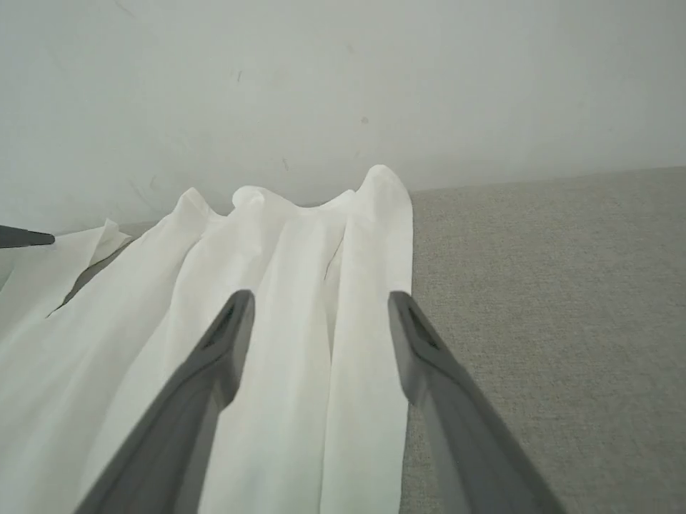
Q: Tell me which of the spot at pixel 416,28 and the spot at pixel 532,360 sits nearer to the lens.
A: The spot at pixel 532,360
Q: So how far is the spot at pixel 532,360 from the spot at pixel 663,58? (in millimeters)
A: 451 mm
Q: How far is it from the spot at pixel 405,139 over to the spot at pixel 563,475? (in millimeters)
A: 425 mm
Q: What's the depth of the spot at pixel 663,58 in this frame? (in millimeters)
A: 414 mm
